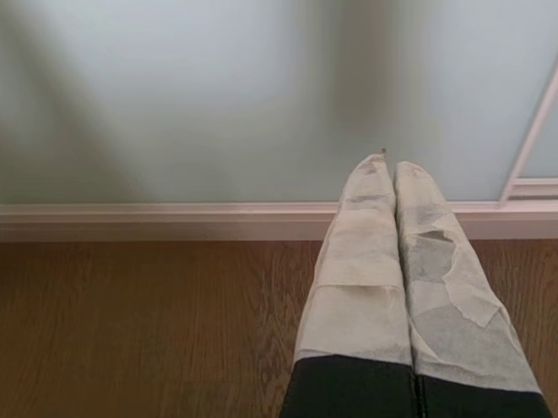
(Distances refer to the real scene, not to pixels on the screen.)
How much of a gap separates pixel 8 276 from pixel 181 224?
292mm

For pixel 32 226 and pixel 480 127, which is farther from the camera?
pixel 32 226

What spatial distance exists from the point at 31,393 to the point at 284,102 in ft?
1.816

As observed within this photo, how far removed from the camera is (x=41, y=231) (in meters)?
0.921

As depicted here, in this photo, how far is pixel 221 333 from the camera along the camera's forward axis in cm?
83.1

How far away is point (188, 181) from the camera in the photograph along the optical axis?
80.1cm

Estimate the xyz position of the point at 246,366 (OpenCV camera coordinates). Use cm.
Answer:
(-4.5, 22.9, 80.1)

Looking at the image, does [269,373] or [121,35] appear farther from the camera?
[269,373]

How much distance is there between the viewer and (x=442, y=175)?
749mm

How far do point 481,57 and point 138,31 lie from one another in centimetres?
35.8

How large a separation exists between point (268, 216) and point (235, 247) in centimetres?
9.1

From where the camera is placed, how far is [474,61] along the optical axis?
0.566 metres

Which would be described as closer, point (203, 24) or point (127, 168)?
point (203, 24)

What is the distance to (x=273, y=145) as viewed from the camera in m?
0.716

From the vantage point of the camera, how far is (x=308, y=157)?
733mm

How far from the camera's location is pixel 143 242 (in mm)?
928

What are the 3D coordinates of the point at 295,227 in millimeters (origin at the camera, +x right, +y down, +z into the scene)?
(29, 29, 877)
